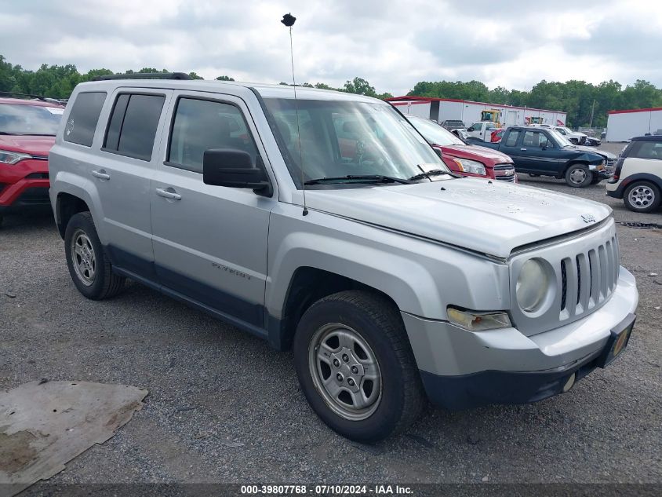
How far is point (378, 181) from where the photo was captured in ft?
11.6

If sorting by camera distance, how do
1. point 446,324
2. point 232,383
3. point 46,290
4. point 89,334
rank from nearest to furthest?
point 446,324, point 232,383, point 89,334, point 46,290

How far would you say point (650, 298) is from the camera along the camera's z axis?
5.73 meters

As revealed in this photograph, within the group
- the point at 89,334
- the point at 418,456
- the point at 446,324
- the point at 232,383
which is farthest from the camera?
the point at 89,334

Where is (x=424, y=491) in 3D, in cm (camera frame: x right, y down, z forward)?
(47, 121, 274)

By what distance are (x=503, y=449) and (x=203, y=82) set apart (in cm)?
317

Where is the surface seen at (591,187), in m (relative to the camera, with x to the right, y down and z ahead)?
(7.80, -1.83, 16.51)

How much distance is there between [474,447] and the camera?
3128mm

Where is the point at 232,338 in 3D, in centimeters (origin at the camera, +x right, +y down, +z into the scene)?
(-81, 74, 451)

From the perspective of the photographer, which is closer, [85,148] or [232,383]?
[232,383]

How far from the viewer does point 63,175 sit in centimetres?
513

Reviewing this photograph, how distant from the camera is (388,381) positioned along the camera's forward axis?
111 inches

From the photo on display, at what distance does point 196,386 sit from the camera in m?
3.74

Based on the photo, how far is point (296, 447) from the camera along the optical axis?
121 inches

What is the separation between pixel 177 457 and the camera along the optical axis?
9.73 ft

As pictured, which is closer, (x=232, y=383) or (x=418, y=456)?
(x=418, y=456)

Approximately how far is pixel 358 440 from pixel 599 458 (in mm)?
1326

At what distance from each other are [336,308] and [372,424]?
65 cm

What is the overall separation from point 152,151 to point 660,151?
11.4m

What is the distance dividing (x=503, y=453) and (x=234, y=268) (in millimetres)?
1941

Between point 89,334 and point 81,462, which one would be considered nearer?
point 81,462

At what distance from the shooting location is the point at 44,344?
14.2ft

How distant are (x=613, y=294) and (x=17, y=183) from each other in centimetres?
743
